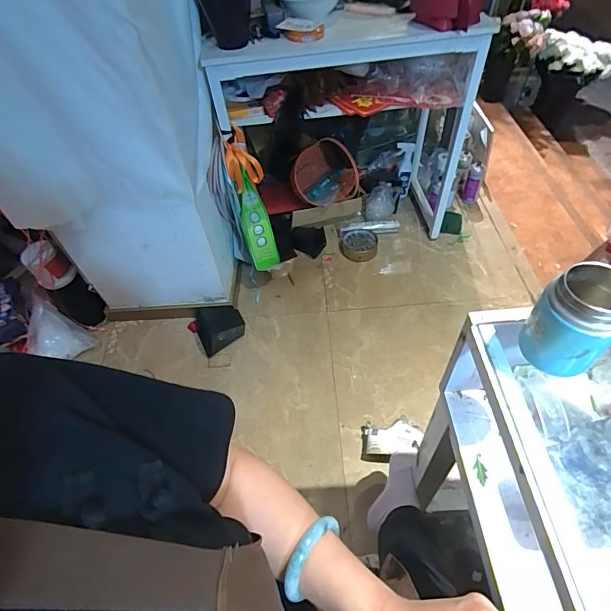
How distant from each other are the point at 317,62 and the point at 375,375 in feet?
2.987

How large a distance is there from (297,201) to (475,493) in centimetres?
127.3

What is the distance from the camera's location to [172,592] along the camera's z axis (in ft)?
0.701

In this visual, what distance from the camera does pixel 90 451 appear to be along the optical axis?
0.208m

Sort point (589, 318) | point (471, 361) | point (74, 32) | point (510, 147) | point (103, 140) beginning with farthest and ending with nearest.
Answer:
point (510, 147)
point (103, 140)
point (74, 32)
point (471, 361)
point (589, 318)

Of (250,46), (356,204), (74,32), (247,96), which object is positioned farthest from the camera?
(356,204)

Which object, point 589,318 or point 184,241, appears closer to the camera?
point 589,318

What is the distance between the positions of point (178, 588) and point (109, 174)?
1.046m

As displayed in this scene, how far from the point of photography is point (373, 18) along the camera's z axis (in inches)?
44.45

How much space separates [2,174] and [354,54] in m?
0.952

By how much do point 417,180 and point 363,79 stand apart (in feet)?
1.924

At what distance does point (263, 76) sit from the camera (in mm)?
1123

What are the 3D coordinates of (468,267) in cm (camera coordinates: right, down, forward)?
(61.2, -14.1, 151.4)

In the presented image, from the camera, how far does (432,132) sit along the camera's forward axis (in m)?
1.798

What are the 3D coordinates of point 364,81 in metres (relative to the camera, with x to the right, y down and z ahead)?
(0.174, -0.667, 1.202)

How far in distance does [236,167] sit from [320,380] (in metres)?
0.703

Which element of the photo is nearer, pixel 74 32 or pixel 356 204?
pixel 74 32

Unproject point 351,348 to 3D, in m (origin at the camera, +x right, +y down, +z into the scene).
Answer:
(0.153, 0.142, 1.334)

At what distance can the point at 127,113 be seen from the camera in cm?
93.5

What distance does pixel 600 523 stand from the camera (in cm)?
33.2

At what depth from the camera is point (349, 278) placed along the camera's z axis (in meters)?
1.515

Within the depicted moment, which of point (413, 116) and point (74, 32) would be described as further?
point (413, 116)

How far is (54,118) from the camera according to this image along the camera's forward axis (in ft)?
3.073
